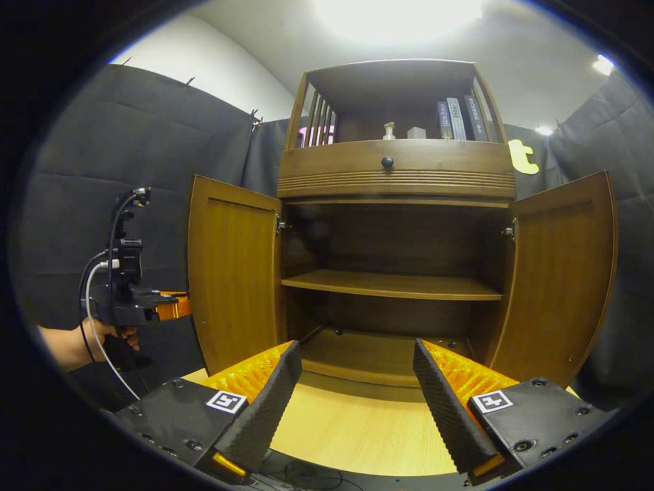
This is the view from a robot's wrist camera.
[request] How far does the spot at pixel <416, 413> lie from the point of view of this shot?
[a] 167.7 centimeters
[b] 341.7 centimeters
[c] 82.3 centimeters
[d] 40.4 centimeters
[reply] d
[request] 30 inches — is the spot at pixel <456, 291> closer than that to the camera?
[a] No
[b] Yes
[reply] b
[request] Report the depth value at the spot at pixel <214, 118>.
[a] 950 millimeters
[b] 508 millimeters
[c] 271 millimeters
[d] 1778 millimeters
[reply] a
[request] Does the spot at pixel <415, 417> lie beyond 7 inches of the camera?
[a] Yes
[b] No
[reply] a
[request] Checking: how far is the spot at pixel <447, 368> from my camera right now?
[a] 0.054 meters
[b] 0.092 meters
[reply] b
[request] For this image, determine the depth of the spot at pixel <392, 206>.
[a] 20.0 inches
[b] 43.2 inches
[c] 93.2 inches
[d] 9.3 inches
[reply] a
